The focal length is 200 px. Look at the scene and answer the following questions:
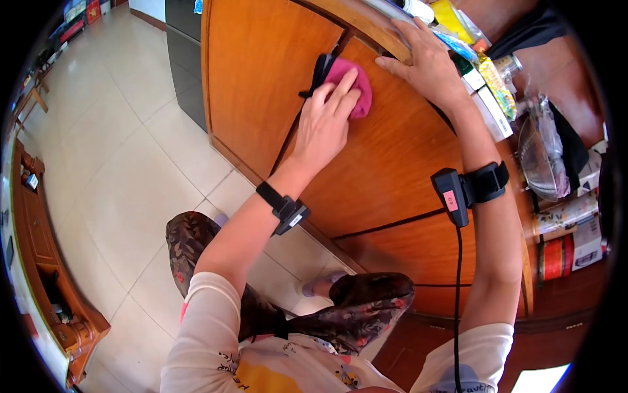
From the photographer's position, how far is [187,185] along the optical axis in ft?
2.59

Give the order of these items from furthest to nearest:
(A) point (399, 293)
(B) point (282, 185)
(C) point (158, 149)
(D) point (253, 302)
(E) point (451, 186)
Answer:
(C) point (158, 149), (A) point (399, 293), (D) point (253, 302), (B) point (282, 185), (E) point (451, 186)

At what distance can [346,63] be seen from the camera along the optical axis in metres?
0.23

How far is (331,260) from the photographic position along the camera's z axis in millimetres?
908

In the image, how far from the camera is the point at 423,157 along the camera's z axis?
11.35 inches

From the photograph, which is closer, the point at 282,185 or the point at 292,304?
the point at 282,185

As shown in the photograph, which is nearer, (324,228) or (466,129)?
(466,129)

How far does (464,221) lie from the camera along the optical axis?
182 mm

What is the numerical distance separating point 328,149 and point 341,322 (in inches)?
18.02

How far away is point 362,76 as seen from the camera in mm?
243

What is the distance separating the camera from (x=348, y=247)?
2.682 ft

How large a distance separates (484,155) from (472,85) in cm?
29.6

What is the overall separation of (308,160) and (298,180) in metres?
0.03

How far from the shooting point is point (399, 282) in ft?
1.63

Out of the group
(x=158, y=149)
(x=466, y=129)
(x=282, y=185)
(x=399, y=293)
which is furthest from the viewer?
(x=158, y=149)

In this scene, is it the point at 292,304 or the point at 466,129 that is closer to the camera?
the point at 466,129

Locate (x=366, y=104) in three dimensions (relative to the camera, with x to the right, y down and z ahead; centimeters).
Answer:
(8.3, -13.2, 25.5)

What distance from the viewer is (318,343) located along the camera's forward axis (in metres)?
0.39

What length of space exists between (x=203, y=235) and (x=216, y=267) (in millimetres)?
133

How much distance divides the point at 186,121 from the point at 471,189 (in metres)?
1.04

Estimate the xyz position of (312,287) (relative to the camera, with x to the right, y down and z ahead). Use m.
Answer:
(0.018, 0.358, 0.763)

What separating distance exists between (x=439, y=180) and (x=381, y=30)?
0.20 metres

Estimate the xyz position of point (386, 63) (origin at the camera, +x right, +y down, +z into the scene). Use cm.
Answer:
(10.1, -17.3, 20.1)
